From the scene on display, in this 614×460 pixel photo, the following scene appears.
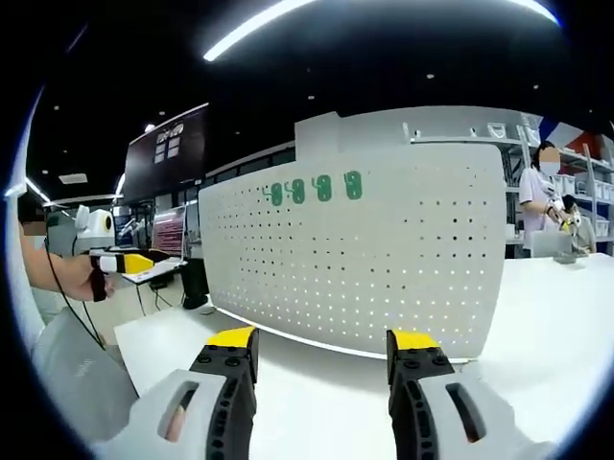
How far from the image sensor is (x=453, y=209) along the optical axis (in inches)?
9.65

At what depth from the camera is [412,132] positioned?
2343mm

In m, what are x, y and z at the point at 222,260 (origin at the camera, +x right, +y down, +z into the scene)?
(-0.258, 0.066, 0.500)

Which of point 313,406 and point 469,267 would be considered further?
point 469,267

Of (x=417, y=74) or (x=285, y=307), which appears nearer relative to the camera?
(x=285, y=307)

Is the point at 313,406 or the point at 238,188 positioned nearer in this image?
the point at 313,406

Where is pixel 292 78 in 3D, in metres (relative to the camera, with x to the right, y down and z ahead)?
(-0.329, -1.977, 1.963)

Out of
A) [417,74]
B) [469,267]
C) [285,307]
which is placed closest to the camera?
[469,267]

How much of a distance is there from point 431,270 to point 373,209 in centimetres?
13.0

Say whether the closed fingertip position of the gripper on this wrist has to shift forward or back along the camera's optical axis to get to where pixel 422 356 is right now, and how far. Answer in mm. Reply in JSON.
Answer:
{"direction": "back", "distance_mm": 58}

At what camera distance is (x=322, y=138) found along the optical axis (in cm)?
274.2

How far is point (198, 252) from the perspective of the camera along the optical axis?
274.6cm

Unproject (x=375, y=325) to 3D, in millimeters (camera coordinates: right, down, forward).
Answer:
(100, 157, 322)

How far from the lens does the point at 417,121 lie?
2.275 metres

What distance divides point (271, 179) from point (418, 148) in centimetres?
27.7

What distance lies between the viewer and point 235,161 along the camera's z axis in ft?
13.538

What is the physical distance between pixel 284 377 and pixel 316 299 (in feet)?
0.529

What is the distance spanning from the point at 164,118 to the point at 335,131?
9.047 feet

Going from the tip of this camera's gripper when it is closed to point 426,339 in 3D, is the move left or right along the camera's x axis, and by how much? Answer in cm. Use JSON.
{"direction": "right", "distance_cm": 4.4}

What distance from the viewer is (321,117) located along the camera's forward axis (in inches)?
107.29

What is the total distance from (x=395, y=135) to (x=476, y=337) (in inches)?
112.22

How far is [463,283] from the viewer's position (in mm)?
246

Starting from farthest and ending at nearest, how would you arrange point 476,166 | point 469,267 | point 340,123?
point 340,123
point 469,267
point 476,166

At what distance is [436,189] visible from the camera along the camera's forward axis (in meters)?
0.254

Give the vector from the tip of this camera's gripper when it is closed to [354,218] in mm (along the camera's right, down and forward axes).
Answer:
(46, -84, 190)

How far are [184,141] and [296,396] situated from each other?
2.922ft

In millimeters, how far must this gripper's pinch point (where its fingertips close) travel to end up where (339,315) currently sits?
245
